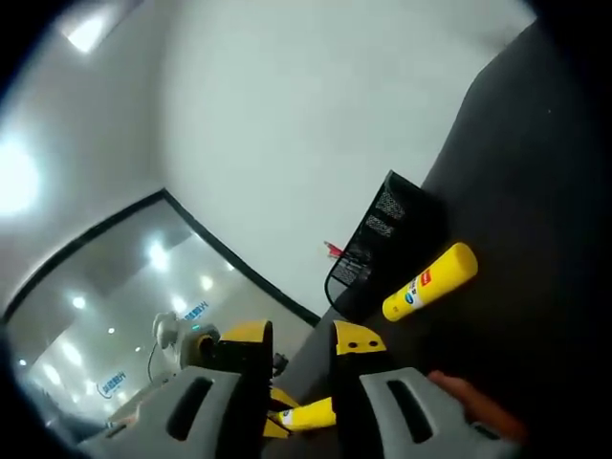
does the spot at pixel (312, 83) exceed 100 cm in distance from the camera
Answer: No.
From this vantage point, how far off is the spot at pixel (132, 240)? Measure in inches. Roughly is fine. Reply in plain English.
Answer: From the viewpoint of this photo, the spot at pixel (132, 240) is 41 in away.
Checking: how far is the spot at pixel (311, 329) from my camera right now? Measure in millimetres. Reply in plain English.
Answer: Along the camera's viewing axis, the spot at pixel (311, 329) is 1030 mm out.
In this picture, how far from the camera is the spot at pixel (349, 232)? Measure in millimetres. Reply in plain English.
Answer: The spot at pixel (349, 232) sits 718 mm from the camera.
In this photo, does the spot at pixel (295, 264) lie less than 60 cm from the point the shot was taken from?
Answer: No.
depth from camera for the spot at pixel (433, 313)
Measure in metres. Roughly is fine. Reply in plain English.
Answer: The spot at pixel (433, 313) has a depth from the camera of 0.13 m.
